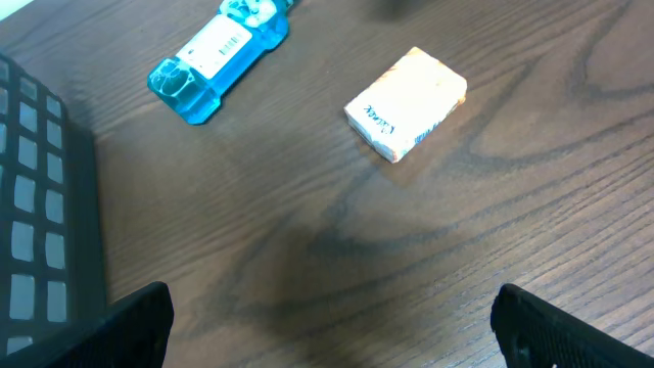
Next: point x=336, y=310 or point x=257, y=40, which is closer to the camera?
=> Point x=336, y=310, by the look of it.
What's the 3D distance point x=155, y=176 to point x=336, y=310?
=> ~0.196 metres
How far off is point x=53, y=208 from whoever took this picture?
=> 0.241 metres or so.
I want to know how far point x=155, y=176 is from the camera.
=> Looks like 0.290 metres.
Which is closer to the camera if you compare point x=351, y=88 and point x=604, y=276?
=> It's point x=604, y=276.
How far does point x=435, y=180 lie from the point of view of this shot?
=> It's about 0.229 metres away.
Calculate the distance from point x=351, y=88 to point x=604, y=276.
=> About 0.211 metres apart.
